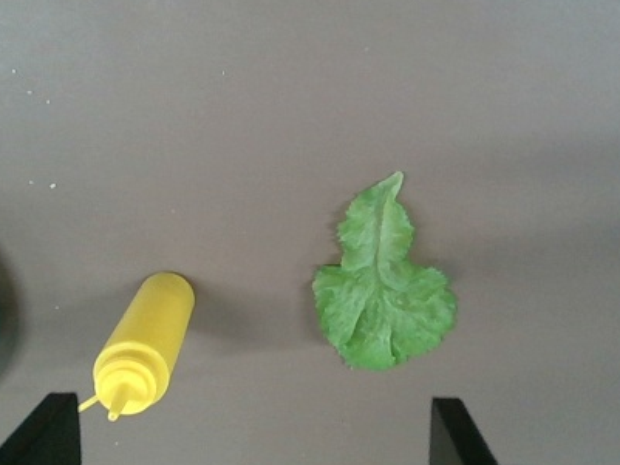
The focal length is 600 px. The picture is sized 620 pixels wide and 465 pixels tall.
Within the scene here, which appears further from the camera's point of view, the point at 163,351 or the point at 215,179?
the point at 215,179

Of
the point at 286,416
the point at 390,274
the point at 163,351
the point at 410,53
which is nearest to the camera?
the point at 163,351

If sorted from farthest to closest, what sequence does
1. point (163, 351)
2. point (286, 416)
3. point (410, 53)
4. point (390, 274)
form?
point (286, 416) → point (390, 274) → point (410, 53) → point (163, 351)

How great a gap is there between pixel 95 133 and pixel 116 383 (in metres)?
0.210

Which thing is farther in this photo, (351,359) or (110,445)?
(110,445)

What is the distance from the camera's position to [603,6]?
45.2 cm

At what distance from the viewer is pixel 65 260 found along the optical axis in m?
0.502

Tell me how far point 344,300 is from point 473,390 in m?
0.151

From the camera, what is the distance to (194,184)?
0.486 metres

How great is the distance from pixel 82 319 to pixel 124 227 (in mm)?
91

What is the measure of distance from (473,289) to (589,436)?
0.601 ft

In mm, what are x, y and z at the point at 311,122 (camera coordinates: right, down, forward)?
(1, -88, 473)

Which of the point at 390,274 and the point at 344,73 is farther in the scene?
the point at 390,274

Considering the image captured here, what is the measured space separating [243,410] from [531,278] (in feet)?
0.906

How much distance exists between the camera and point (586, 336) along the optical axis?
1.735 feet

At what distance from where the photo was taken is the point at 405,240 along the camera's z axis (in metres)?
0.483

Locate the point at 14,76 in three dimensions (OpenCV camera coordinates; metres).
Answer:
(-0.233, -0.123, 0.459)

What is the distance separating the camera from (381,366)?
1.713ft

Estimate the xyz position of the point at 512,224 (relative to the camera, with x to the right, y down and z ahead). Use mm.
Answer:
(168, -7, 500)

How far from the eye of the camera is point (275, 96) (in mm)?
467

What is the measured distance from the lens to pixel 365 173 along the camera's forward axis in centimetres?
48.6

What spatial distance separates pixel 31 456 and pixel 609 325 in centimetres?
51.3

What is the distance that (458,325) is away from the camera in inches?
20.67
